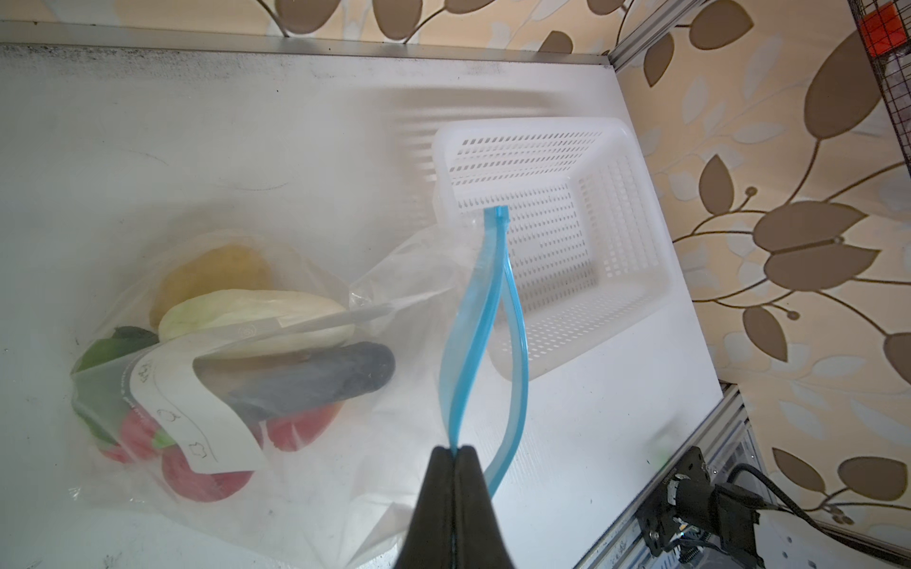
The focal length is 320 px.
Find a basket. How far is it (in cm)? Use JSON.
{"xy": [561, 169], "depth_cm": 51.8}
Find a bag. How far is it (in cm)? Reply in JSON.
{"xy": [337, 376], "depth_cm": 22.3}
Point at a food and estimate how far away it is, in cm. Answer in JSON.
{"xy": [232, 265], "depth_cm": 30.3}
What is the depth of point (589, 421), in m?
0.486
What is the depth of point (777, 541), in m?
0.375
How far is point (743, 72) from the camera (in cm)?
56.6
